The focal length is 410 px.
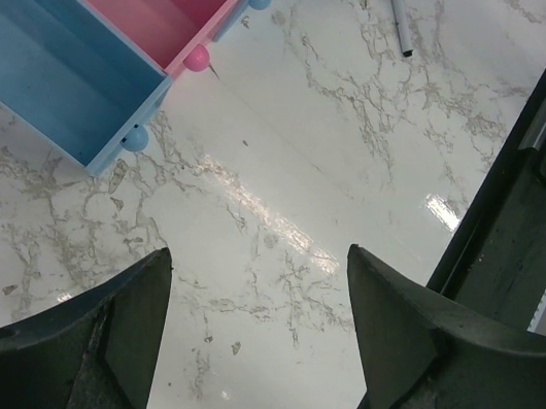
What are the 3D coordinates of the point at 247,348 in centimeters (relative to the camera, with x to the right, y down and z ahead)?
(-2.1, 12.1, 33.7)

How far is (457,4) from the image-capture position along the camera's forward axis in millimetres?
441

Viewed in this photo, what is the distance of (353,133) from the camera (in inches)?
15.07

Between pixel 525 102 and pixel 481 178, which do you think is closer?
pixel 481 178

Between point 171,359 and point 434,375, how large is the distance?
0.275 meters

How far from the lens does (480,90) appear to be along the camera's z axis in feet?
1.482

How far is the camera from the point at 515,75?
476 millimetres

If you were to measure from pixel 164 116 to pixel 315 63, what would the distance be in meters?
0.148

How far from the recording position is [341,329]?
14.71 inches

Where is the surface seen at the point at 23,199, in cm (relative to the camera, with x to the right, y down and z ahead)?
(-17.3, -0.3, 27.3)

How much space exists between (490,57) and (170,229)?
0.403 metres

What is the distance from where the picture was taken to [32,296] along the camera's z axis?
0.899 ft

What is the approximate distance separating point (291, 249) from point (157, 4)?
0.225m

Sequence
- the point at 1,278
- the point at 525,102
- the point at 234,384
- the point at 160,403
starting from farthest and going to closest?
the point at 525,102
the point at 234,384
the point at 160,403
the point at 1,278

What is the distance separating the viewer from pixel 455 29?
43.9 centimetres

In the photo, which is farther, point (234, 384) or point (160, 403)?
point (234, 384)

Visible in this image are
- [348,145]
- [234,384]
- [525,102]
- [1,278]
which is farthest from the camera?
[525,102]

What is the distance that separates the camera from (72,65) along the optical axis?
283mm

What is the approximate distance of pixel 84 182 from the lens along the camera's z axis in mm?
289

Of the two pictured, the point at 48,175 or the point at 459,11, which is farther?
the point at 459,11

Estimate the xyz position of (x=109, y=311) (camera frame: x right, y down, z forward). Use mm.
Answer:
(-37, 24, 89)

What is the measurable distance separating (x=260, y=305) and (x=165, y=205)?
11.6 centimetres

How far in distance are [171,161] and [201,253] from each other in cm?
7.7
